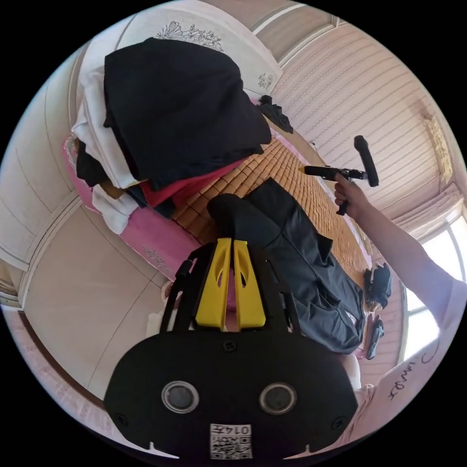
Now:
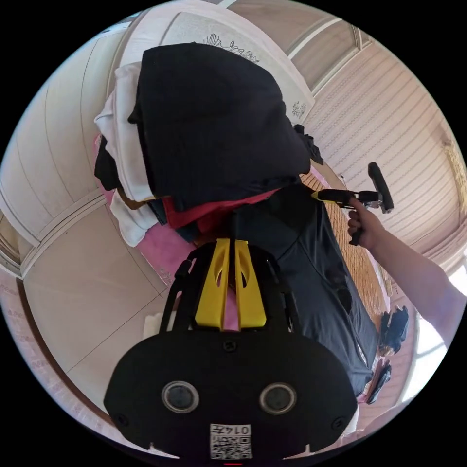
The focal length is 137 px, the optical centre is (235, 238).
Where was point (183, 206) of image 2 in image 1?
[159, 186]
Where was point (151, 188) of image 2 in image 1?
[133, 175]
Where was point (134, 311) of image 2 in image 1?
[130, 303]
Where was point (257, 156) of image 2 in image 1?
[212, 136]
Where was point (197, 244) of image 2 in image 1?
[176, 220]
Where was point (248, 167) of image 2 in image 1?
[205, 146]
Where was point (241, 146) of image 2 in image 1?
[198, 131]
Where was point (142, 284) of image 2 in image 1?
[133, 275]
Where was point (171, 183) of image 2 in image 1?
[149, 168]
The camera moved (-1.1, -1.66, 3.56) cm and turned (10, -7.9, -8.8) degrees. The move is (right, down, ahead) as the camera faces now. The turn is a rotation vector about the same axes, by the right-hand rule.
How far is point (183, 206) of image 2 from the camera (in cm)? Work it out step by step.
Match in image 1: (159, 186)
Lens distortion: too large to triangulate
Estimated depth ≈ 13.3 cm
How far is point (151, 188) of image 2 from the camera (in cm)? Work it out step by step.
Match in image 1: (133, 175)
Lens distortion: too large to triangulate
Estimated depth ≈ 8.1 cm
